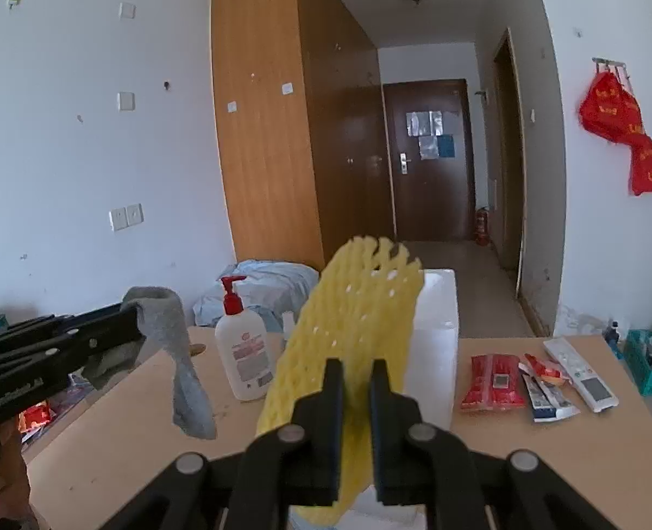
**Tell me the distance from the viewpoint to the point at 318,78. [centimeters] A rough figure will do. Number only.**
175

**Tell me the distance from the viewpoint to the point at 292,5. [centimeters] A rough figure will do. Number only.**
143

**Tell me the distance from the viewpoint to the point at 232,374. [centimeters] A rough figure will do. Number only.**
47

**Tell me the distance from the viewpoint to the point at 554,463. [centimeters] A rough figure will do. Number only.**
26

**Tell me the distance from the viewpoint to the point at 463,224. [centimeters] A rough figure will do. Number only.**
383

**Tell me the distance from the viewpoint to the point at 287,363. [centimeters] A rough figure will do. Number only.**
13

